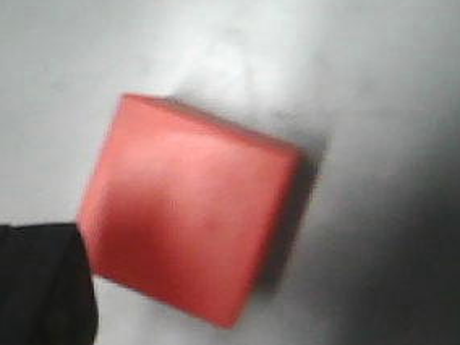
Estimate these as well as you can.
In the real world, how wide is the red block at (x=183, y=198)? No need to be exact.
It measures about 4 cm.
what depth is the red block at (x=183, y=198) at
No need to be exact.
About 15 cm from the camera.
